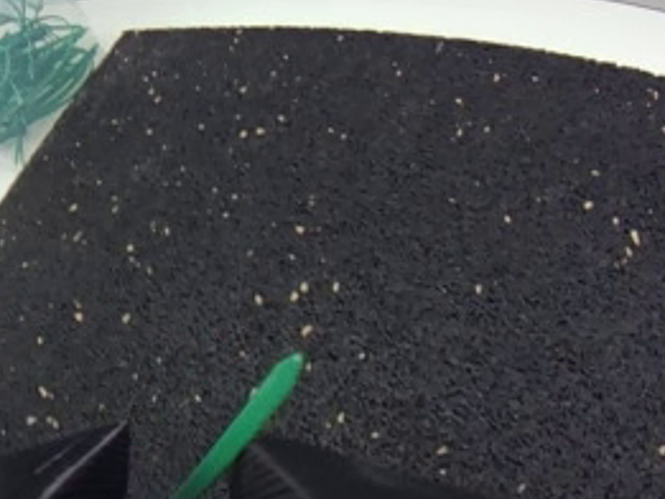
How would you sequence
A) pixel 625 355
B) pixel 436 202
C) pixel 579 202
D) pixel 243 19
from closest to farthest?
pixel 625 355
pixel 579 202
pixel 436 202
pixel 243 19

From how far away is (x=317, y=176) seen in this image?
319 millimetres

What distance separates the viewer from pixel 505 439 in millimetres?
220

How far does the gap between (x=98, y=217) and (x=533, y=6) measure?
33.2 cm

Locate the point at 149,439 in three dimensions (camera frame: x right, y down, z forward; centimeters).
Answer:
(-8.7, 9.4, 26.3)

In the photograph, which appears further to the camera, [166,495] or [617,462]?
[166,495]

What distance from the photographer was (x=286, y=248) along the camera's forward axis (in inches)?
11.82

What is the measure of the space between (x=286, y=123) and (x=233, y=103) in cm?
5.0

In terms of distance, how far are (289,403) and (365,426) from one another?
0.124 ft

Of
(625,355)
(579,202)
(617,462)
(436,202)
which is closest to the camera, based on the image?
(617,462)

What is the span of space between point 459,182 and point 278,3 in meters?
0.25

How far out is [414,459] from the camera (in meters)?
0.23

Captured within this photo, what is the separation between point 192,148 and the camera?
1.187ft

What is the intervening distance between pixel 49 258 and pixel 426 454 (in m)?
0.27

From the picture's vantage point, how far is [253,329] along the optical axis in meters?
0.28

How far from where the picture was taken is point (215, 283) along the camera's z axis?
0.989 ft

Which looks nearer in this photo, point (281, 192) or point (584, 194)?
point (584, 194)

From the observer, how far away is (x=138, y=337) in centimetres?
29.7

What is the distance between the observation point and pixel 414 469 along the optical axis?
8.84 inches

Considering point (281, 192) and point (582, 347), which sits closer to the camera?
point (582, 347)

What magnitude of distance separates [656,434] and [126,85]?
42.5 centimetres

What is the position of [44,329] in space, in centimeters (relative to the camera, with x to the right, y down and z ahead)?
(-17.5, 4.9, 32.1)

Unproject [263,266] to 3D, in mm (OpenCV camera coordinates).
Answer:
(-35, 9, 298)
